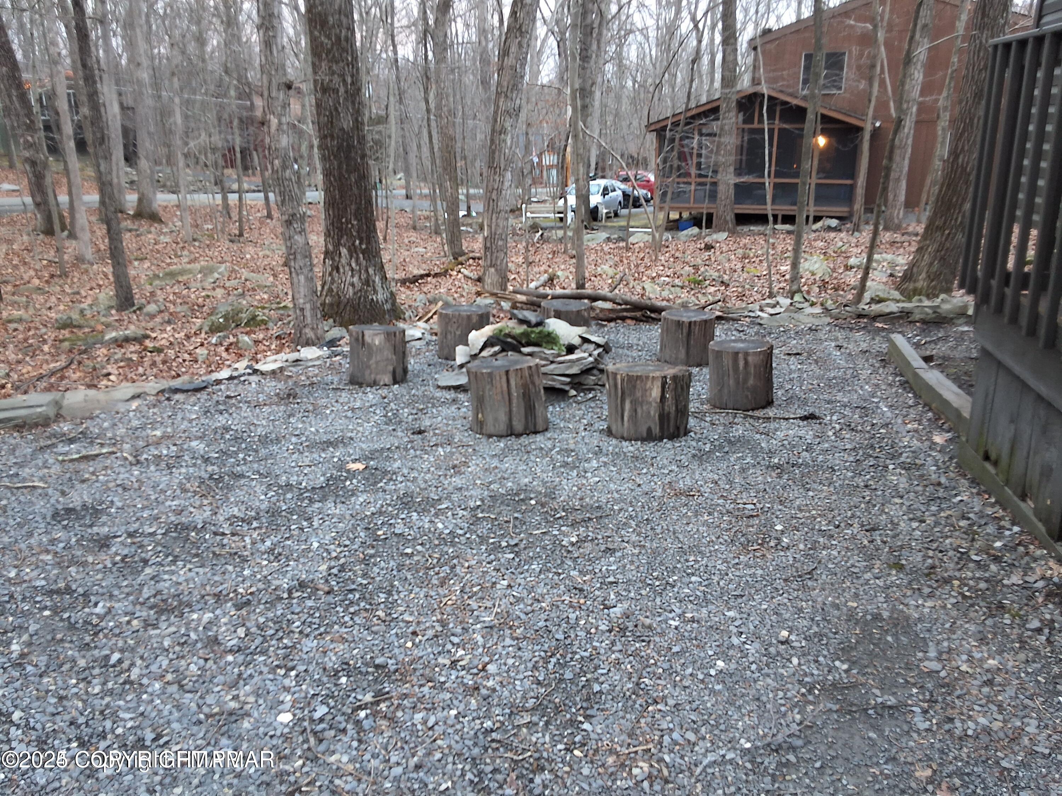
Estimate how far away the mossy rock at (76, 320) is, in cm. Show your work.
Edge pixels: (54, 322), (97, 320)
Physical size ≈ 41.5 cm
Size in the image = √((97 − 54)² + (322 − 320)²) = 43 px
Focal length ≈ 860 px
Depth = focal length × physical size / size in the image = 860 × 41.5 / 43 = 830.0 cm
